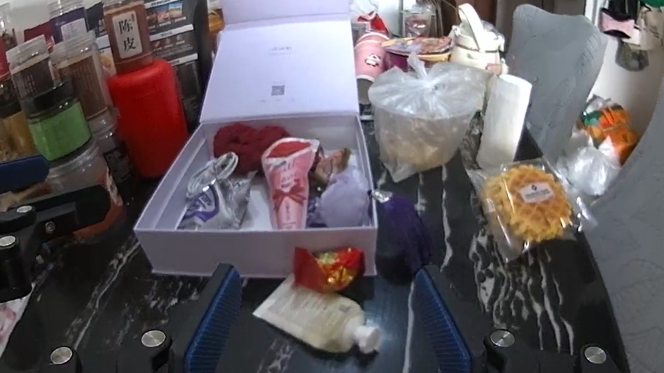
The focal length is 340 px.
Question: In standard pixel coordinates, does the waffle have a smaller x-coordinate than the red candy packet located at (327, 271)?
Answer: no

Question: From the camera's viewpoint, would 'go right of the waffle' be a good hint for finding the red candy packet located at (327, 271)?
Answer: no

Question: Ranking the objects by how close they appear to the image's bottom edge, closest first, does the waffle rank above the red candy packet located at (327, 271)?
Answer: no

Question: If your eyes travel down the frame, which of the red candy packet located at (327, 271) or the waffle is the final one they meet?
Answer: the red candy packet

